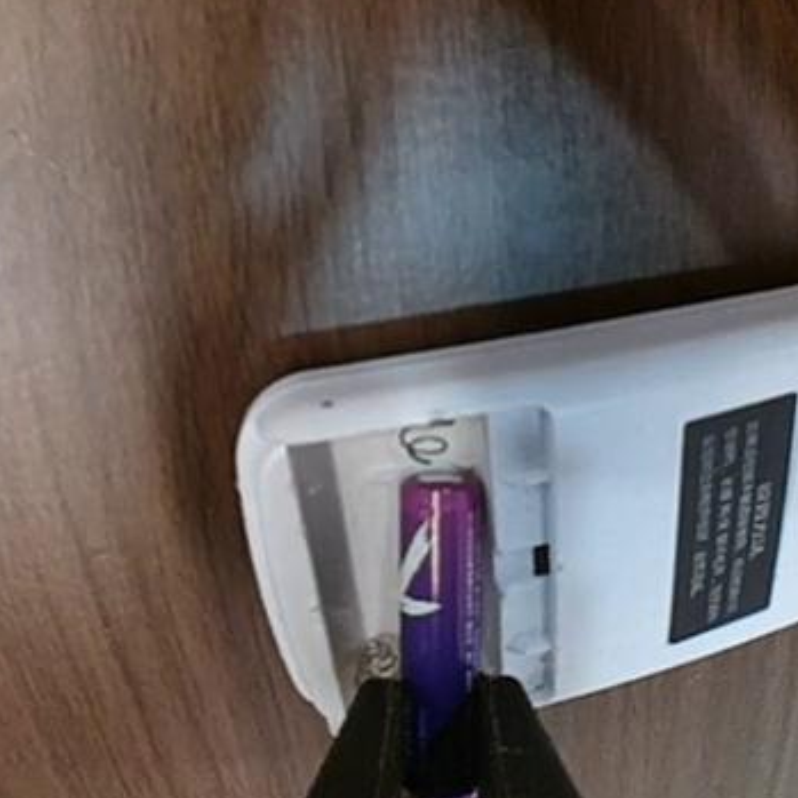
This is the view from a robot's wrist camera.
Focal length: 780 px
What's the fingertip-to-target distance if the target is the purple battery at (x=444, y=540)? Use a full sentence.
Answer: The straight-line distance between the gripper tips and the purple battery at (x=444, y=540) is 2.9 cm.
